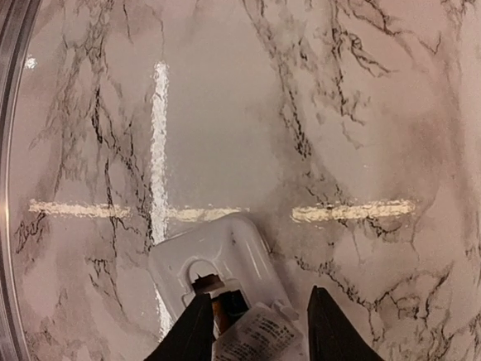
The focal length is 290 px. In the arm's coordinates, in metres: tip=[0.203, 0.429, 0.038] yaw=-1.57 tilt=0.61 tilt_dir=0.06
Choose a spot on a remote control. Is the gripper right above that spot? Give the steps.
Remote control: pixel (220, 249)
Spot straight below the gripper: (260, 299)
Error right in the image ≈ -0.015 m
Error up in the image ≈ 0.020 m
Image right, in the arm's axes = (cos(yaw), sin(yaw)) = (cos(-1.57), sin(-1.57)) = (0.001, -1.000)
Image up, in the arm's axes = (-sin(yaw), cos(yaw)) = (1.000, 0.001)
Move = error right × image right + error up × image up = -0.015 × (0.001, -1.000) + 0.020 × (1.000, 0.001) = (0.020, 0.015) m
New position = tip + move = (0.203, 0.429) + (0.020, 0.015) = (0.223, 0.444) m
Distance to move = √(0.020² + 0.015²) = 0.025 m
Lined up (within 0.02 m)? 0.025 ≥ 0.02, so no
